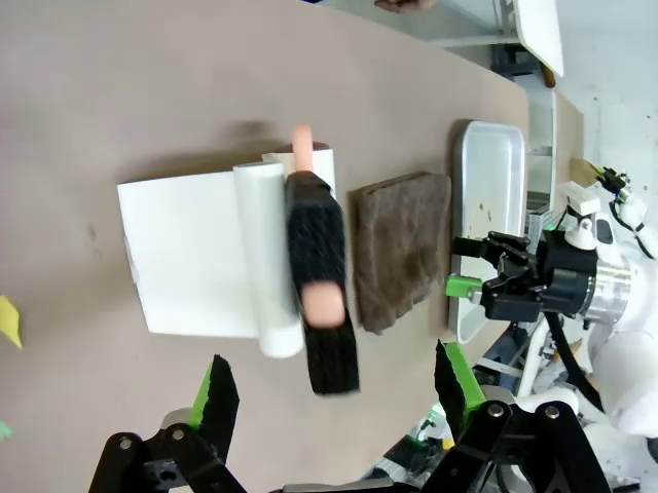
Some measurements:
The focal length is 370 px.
Q: Quick one: depth of pixel (28, 302)?
A: Around 16.8 cm.
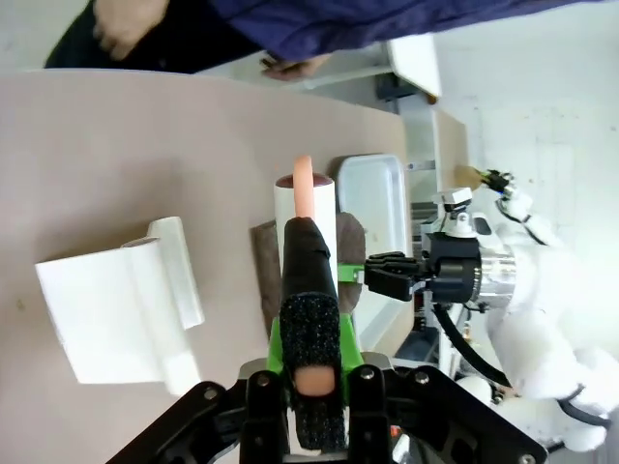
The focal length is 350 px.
Q: Quick one: depth of pixel (444, 56)?
A: Around 303.3 cm.
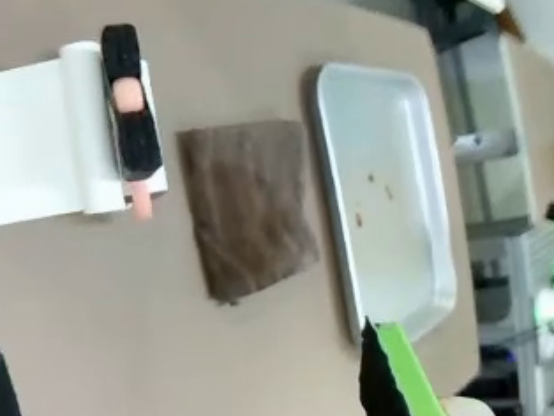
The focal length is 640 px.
Q: Quick one: depth of pixel (514, 171)?
A: Around 338.3 cm.
